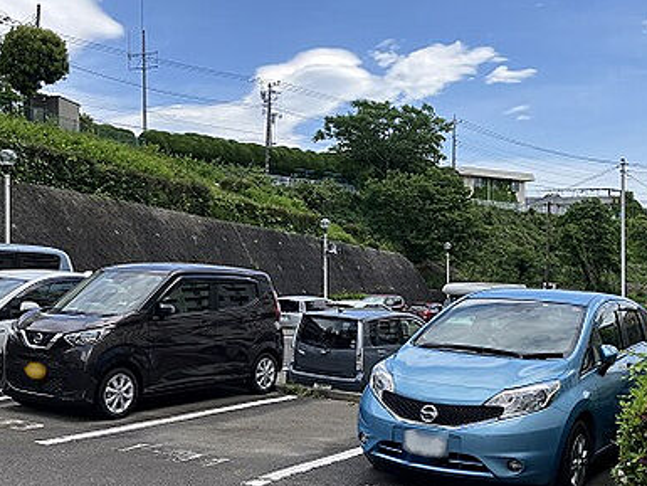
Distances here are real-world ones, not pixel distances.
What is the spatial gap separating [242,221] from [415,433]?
95.4 feet

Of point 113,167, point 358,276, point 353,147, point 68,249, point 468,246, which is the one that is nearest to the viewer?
point 68,249

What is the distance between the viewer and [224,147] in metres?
54.1

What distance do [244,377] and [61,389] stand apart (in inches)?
102

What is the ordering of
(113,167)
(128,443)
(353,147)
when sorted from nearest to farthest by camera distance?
(128,443), (113,167), (353,147)

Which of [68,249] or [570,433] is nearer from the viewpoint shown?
[570,433]

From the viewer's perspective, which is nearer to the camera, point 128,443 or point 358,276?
point 128,443

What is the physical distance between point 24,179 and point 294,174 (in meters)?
34.3

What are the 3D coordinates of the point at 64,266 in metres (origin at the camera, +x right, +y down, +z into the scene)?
(-4.17, 0.39, 12.96)

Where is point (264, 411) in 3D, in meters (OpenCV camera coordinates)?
(-0.69, 1.98, 9.30)

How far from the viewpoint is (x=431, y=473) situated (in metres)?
5.67

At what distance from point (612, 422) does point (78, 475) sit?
4397mm

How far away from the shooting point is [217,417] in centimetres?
874

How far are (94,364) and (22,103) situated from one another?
25687mm

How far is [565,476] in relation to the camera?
18.6ft

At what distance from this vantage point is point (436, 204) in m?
46.6

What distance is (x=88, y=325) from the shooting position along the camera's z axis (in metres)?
8.28

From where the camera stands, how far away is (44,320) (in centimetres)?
859

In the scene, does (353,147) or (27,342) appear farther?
(353,147)

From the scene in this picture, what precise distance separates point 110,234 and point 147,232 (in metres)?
1.93

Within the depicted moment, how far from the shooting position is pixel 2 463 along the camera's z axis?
6446mm

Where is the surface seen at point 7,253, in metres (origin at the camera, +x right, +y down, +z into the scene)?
(-4.84, 0.16, 12.36)

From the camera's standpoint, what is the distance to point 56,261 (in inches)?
510
